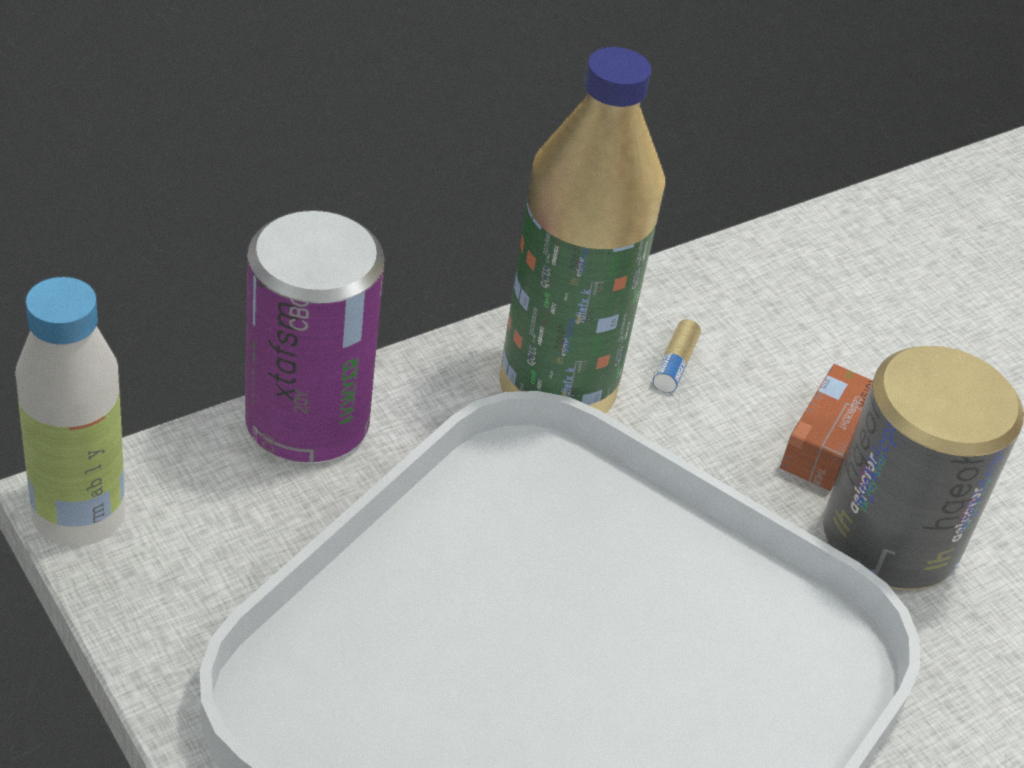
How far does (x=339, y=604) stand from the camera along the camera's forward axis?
0.854m

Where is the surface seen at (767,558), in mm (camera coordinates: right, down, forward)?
(131, 90, 907)

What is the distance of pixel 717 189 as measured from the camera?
8.808 ft

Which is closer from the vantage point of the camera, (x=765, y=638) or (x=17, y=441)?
(x=765, y=638)

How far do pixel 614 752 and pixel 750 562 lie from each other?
14.2 centimetres

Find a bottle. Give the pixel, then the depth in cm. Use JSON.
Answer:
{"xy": [70, 417], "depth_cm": 80.0}

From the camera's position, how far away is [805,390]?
1.004m

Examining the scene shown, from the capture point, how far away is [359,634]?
84.2 centimetres

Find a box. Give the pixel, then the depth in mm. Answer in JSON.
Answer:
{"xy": [826, 428], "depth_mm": 944}

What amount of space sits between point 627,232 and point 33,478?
0.310m

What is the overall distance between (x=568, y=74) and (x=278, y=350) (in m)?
2.060

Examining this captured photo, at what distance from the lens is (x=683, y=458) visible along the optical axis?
954 mm

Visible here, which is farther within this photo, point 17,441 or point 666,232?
point 666,232

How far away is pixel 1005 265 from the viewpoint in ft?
3.628

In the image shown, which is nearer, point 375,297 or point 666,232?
point 375,297

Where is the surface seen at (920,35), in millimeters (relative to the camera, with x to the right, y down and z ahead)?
(709, -605, 3062)

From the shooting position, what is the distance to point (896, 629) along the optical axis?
868 millimetres

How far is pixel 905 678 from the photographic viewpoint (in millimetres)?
836
